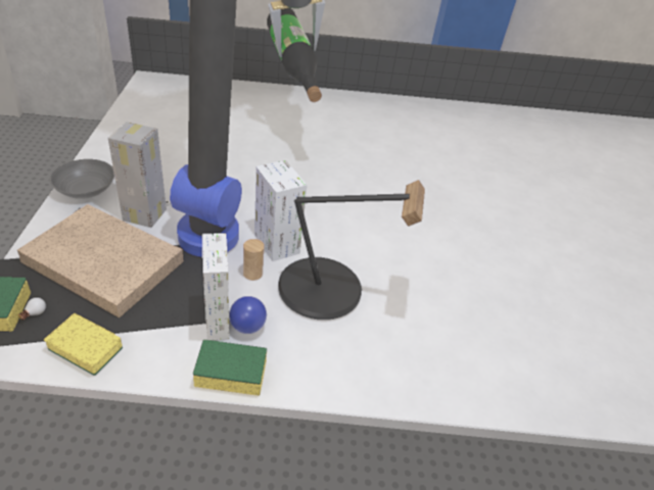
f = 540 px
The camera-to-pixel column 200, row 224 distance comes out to 105.2 cm.
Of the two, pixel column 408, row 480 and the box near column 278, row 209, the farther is pixel column 408, row 480.
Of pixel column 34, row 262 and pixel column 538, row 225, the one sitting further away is pixel column 538, row 225.
